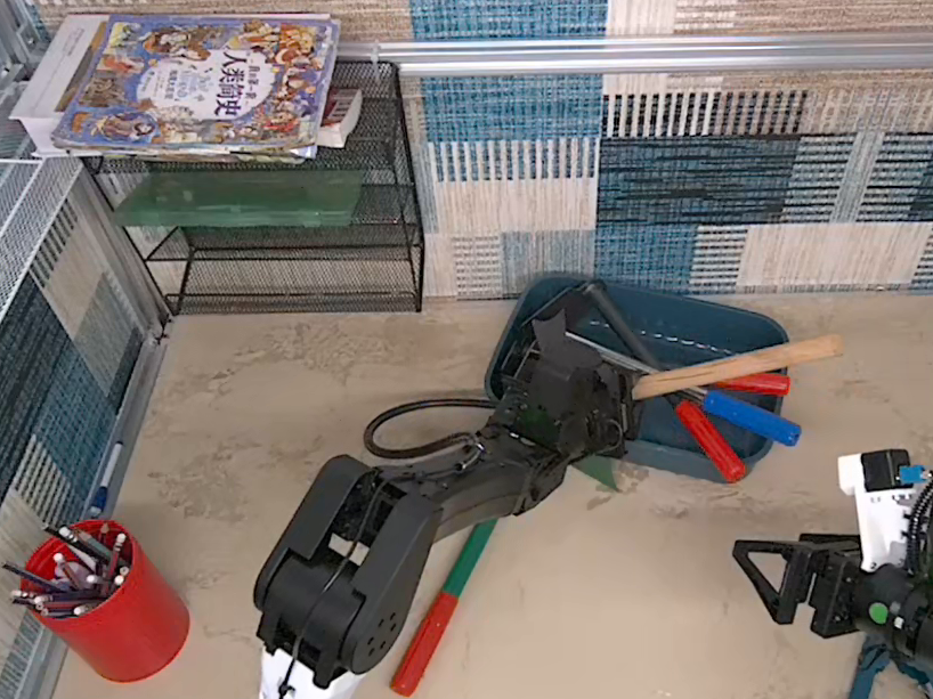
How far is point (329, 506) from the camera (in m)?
0.605
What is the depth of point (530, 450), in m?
0.803
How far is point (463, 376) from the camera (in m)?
1.154
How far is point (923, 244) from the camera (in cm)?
121.3
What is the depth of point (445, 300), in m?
1.260
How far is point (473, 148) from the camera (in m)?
1.084
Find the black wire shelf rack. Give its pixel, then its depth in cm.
(334, 232), 117.3 cm
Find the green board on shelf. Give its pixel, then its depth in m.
(284, 200), 1.024 m
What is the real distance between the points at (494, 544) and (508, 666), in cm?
14.3
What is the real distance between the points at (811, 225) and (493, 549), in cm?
62.5
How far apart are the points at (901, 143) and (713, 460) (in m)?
0.485
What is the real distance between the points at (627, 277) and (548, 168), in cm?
22.1
